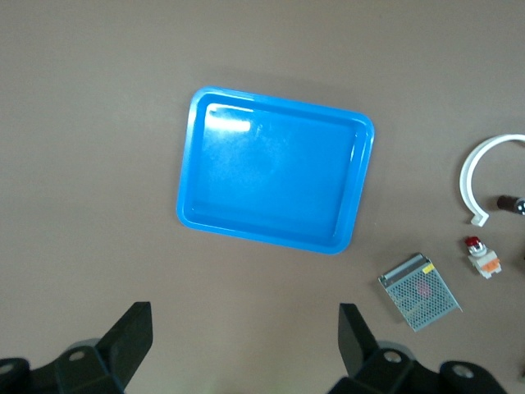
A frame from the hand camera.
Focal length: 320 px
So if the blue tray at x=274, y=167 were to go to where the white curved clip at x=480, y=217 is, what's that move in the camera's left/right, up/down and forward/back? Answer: right: 38.7 centimeters, down: 9.5 centimeters and back: 1.7 centimeters
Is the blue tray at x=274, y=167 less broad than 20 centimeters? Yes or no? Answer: no
